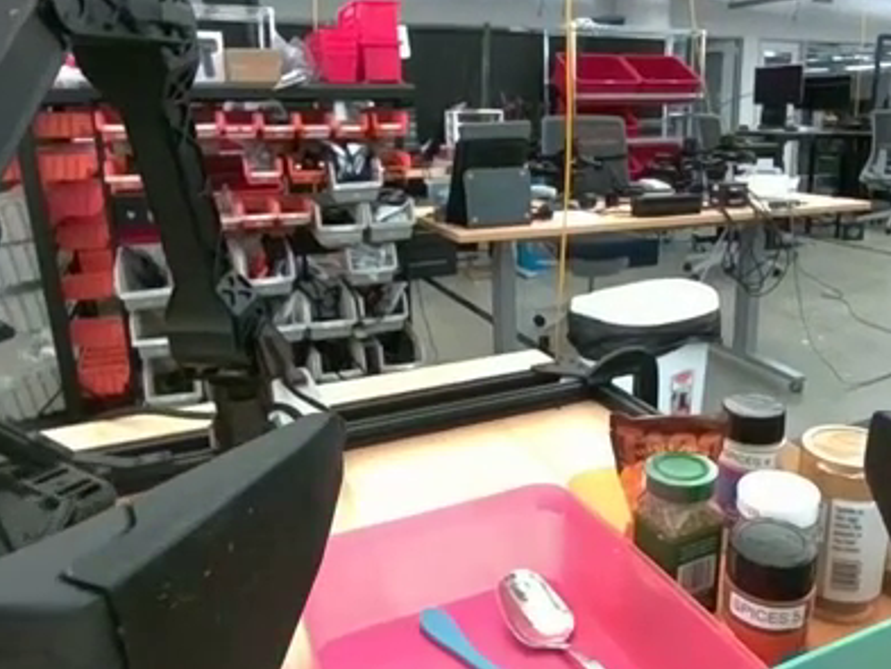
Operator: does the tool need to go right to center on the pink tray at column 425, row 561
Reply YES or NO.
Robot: NO
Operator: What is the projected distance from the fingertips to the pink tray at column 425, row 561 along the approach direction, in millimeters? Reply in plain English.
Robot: Moving straight along its axis, the tool tip reaches the level of the pink tray at column 425, row 561 after 296 mm.
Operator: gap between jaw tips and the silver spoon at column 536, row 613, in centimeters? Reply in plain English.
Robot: The silver spoon at column 536, row 613 sits 38.6 cm from the gripper's fingertips.
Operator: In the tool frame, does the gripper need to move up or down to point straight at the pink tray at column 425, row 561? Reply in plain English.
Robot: In the gripper's frame, the vertical direction toward the pink tray at column 425, row 561 is down.
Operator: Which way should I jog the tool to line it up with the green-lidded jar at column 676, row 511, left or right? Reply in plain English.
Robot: The green-lidded jar at column 676, row 511 lies to the gripper's right.
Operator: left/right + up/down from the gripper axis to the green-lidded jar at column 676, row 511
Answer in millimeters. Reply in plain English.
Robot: The in-plane displacement from the gripper axis to the green-lidded jar at column 676, row 511 amounts to 74 mm right and 202 mm down.
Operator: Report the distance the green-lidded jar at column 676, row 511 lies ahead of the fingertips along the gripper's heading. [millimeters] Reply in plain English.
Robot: Moving straight along its axis, the tool tip reaches the level of the green-lidded jar at column 676, row 511 after 267 mm.
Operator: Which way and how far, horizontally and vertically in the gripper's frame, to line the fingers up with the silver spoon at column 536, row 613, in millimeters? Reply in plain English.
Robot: The in-plane displacement from the gripper axis to the silver spoon at column 536, row 613 amounts to 9 mm left and 278 mm down.
